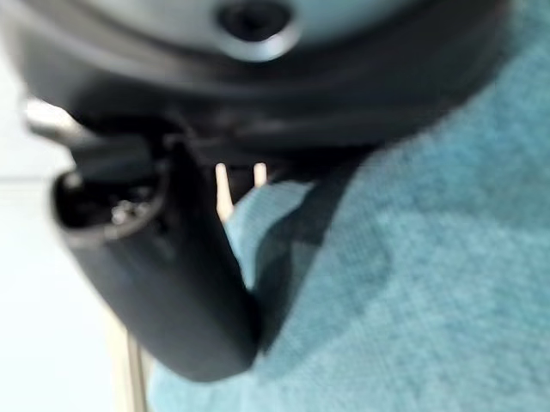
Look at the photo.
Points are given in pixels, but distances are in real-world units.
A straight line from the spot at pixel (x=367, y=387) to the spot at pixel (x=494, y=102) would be 82 mm long.
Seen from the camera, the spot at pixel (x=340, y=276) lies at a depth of 78 mm.
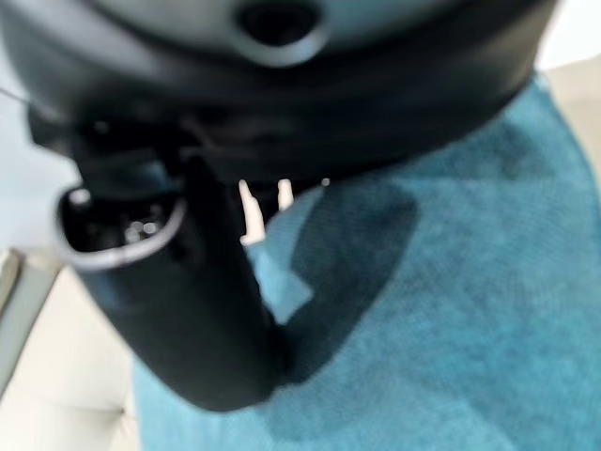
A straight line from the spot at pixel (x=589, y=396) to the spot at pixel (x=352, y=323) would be 64 mm long.
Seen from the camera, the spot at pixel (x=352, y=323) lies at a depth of 88 mm.
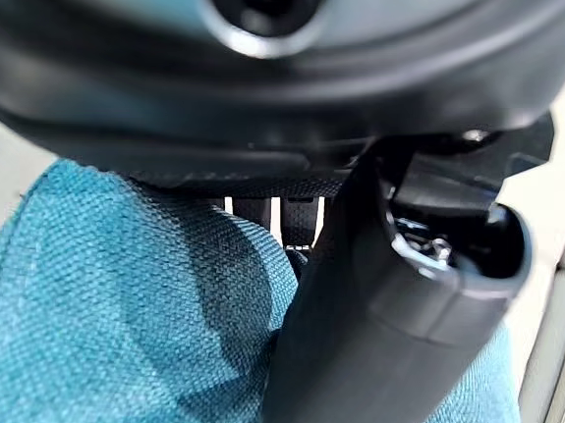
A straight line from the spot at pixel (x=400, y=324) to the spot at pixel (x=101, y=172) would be 79 mm long.
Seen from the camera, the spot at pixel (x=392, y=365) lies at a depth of 65 mm.
